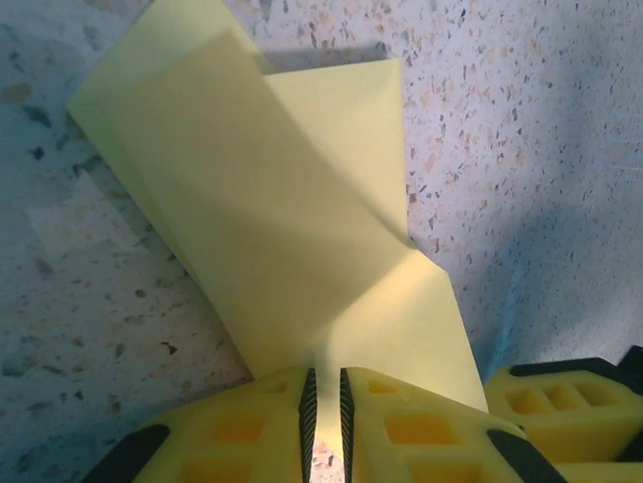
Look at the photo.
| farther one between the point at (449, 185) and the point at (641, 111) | point at (641, 111) |
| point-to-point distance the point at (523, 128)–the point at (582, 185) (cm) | 8.1 |
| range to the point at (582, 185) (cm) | 19.4 |
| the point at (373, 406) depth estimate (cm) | 7.0 |
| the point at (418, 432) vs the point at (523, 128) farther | point at (523, 128) |
